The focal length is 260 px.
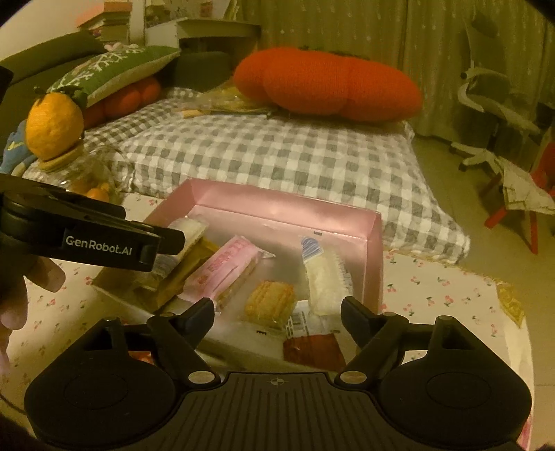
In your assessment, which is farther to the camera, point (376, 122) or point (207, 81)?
point (207, 81)

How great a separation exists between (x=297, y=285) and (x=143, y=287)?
15.9 centimetres

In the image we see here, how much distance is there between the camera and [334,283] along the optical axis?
234mm

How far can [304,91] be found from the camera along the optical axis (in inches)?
13.77

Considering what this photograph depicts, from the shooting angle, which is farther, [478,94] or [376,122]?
[478,94]

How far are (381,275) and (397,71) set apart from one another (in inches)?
15.79

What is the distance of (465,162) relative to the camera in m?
1.228

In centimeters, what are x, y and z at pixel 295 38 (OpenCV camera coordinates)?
(12.5, -147.6, 148.5)

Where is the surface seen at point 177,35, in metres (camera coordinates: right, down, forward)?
(-0.521, -1.047, 0.947)

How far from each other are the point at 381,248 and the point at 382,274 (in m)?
0.034

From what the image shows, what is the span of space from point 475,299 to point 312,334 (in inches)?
8.56

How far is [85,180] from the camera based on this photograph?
0.303 meters

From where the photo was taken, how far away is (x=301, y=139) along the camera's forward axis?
0.363 meters

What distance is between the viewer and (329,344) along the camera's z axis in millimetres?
201

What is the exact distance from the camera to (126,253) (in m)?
0.113

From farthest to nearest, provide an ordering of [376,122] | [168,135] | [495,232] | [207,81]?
1. [495,232]
2. [207,81]
3. [376,122]
4. [168,135]

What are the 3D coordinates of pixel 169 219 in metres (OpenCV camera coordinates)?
(-0.139, -0.025, 0.308)

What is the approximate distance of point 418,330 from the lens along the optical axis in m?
0.080

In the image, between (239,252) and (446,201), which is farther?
(446,201)

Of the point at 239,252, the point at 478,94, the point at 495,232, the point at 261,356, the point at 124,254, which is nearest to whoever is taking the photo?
the point at 124,254

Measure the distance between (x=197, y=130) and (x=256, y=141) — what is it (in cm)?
11.6

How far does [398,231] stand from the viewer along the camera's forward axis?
0.300 meters

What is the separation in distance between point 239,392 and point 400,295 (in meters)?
0.249
